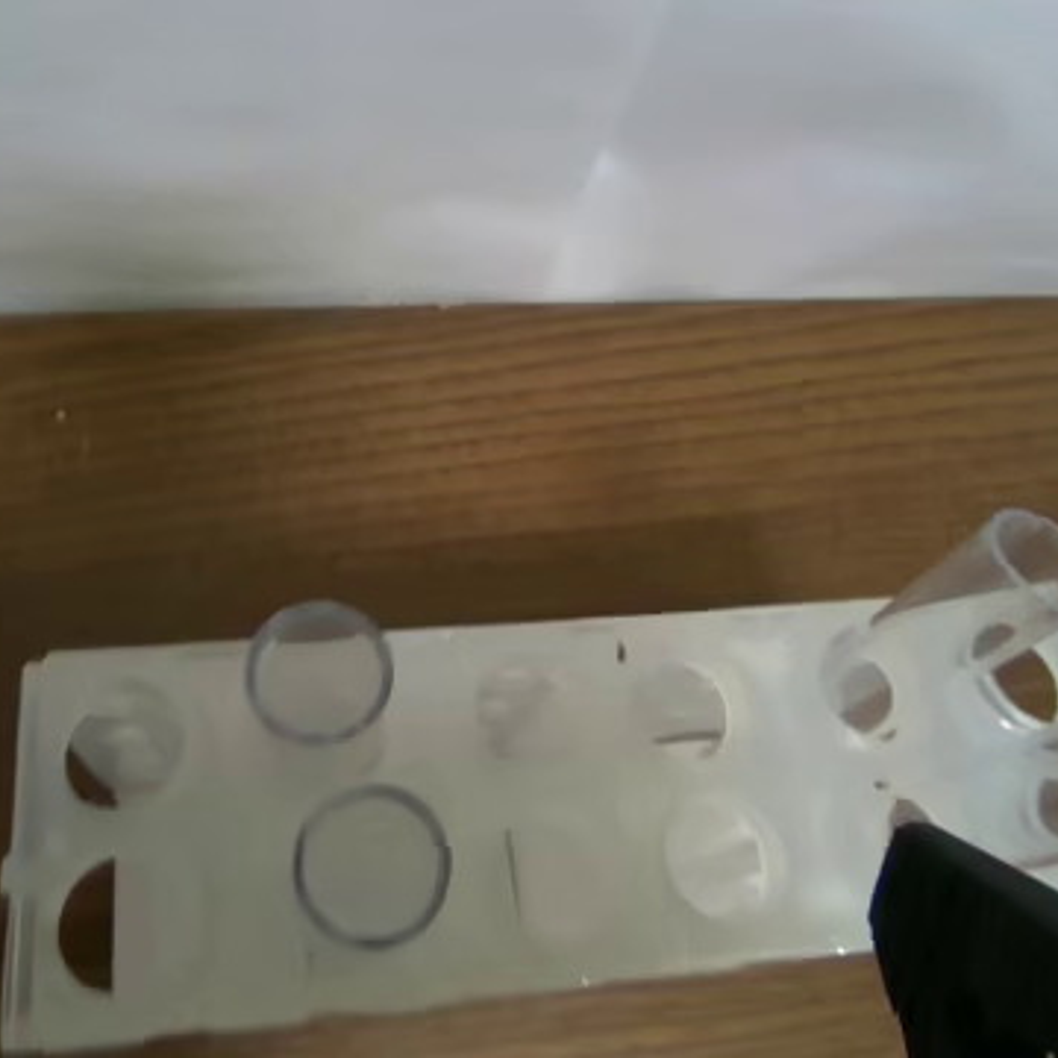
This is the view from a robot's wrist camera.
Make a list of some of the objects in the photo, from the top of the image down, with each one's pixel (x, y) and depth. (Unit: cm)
- clear plastic tube: [321, 671], 15.0 cm
- clear plastic tube: [371, 865], 14.3 cm

